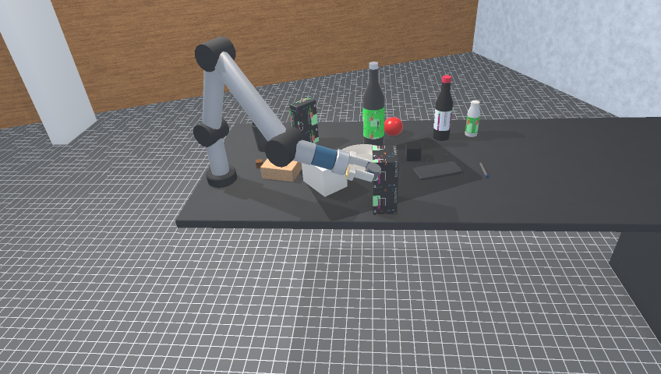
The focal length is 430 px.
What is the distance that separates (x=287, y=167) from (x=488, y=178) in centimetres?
63.9

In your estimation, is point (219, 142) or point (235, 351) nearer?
point (219, 142)

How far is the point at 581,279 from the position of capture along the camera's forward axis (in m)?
1.997

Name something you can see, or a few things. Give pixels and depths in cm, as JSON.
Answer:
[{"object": "cube", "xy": [413, 151], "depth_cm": 144.6}, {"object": "box", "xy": [386, 180], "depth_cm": 116.3}, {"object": "bottle", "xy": [443, 111], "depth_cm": 151.4}]

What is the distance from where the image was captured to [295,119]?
1523 mm

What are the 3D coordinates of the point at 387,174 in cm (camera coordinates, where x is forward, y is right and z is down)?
(115.3, 15.4, -3.2)

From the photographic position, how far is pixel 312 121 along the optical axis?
1.569m

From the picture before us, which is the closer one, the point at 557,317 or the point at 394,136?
the point at 394,136

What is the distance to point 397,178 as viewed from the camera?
3.795 feet

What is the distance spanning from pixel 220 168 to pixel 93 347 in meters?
1.090

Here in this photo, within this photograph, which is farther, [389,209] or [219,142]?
[219,142]

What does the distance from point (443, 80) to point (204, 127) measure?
0.808 meters

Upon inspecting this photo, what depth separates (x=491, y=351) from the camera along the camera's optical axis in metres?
1.708

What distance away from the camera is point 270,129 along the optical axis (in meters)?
1.059

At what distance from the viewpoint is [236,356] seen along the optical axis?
1756mm

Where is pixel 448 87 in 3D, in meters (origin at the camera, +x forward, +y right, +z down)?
(1.481, 0.407, -0.342)

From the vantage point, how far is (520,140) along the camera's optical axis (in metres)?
1.545

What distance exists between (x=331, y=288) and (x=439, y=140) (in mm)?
888
